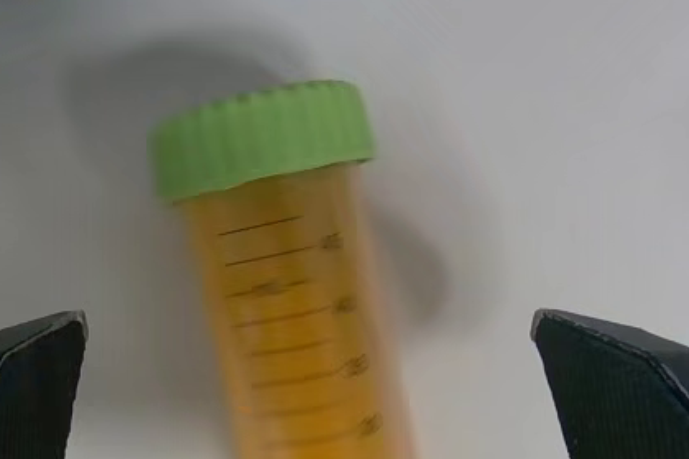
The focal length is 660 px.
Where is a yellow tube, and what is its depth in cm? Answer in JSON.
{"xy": [282, 241], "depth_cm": 10.1}
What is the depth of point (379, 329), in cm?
11.3
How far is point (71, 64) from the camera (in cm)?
11.9
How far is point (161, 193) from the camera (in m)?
0.101
